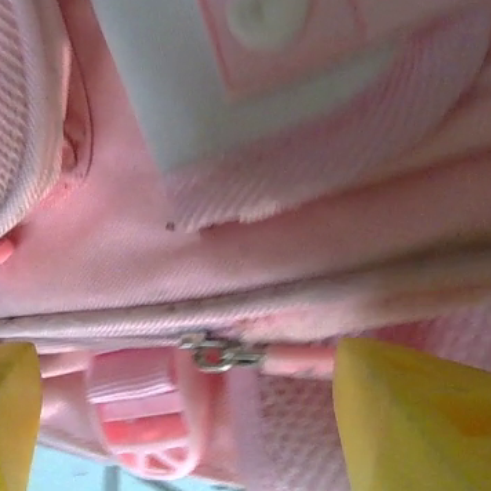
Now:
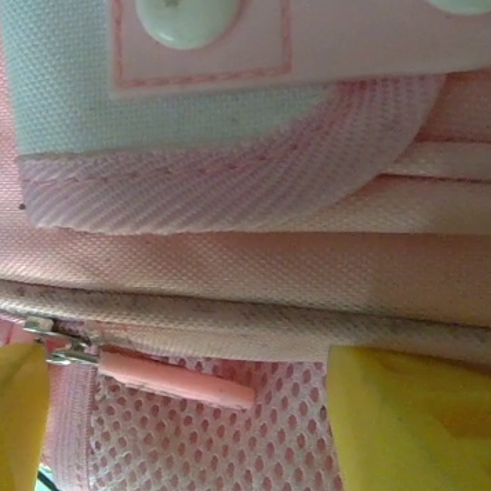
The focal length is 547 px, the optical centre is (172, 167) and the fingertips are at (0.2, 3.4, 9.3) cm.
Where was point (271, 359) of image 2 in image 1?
[425, 310]
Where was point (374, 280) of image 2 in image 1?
out of view
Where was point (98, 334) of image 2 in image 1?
[248, 334]
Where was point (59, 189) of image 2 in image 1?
[200, 188]
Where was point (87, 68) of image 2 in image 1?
[201, 87]
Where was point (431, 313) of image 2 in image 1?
out of view
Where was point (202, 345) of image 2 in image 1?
[351, 318]
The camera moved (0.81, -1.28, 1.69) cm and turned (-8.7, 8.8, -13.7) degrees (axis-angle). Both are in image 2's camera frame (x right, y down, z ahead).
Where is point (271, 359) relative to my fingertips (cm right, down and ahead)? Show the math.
Match in image 1: (425, 310)
Lens distortion: small
With the camera's turn undone = (425, 310) rotated by (8.7, -8.8, 13.7) degrees = (296, 261)
Shift in y = 261 - 359 = -98 px
Pixels from centre = 261 - 167 = 94 px
Depth = (focal length · move down - pixels from centre · move ahead) / shift = (547 · (-1.28) - 94 · 1.69) / (-98) = (-700.16 - 158.86) / (-98) = -859.02 / (-98) = 8.8 cm
Right of the camera = (x - centre x) · depth / focal length = (271 - 172) · 8.8 / 547 = 1.6 cm
Down from the camera = (y - centre y) · depth / focal length = (359 - 167) · 8.8 / 547 = 3.1 cm
Offset = (right, down, depth) - fingertips = (1.6, 3.1, 8.8) - (0.2, 3.4, 9.3) = (1.4, -0.3, -0.5) cm
If I closed now, would that point be between the fingertips? yes
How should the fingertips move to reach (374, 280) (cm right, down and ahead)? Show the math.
Match in image 1: out of view, so can't triangulate
Depth ≈ 7.7 cm
Right of the camera = (x - centre x) · depth / focal length = (374 - 172) · 7.7 / 547 = 2.8 cm
Down from the camera = (y - centre y) · depth / focal length = (280 - 167) · 7.7 / 547 = 1.6 cm
Offset = (right, down, depth) - fingertips = (2.8, 1.6, 7.7) - (0.2, 3.4, 9.3) = (2.6, -1.8, -1.6) cm
If I closed now, would that point be between the fingertips? no
